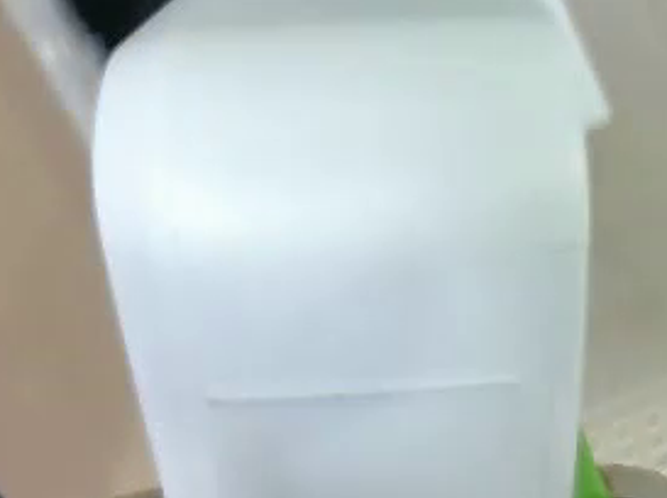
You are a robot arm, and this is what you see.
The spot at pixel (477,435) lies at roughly 0.093 m from the camera.
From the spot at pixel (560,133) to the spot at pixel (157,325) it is 0.044 m.
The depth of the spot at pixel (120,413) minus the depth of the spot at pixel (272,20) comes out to 0.276 m.
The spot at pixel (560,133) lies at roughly 0.081 m from the camera.
